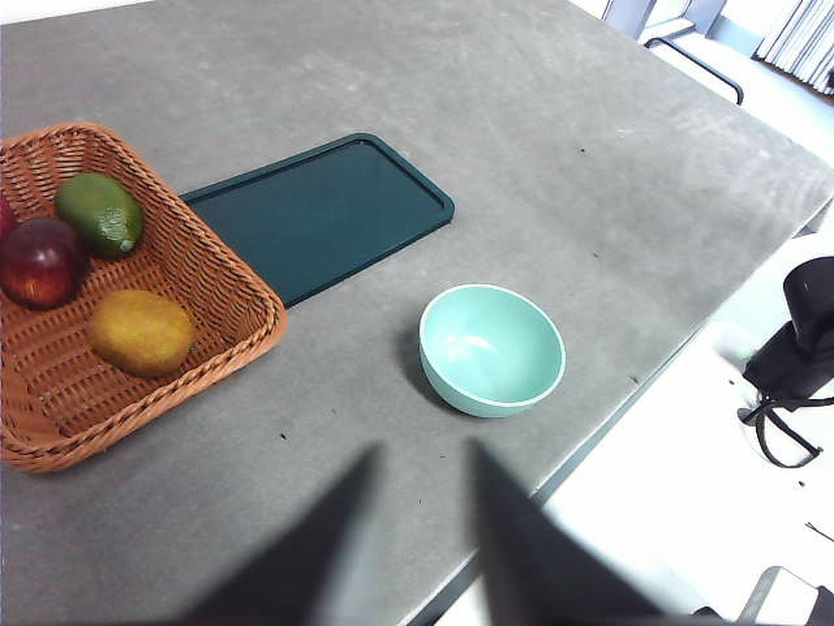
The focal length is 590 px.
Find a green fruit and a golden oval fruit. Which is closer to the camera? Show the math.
Green fruit: at (100, 211), depth ≈ 46.2 cm
Golden oval fruit: at (141, 333), depth ≈ 40.9 cm
Comparison: 40.9 < 46.2
Answer: golden oval fruit
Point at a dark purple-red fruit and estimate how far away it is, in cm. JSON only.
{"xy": [43, 261], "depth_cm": 42.2}
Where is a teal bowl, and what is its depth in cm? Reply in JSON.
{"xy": [491, 350], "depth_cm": 53.5}
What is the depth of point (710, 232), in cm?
72.3
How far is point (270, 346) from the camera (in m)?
0.423
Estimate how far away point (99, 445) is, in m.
0.356
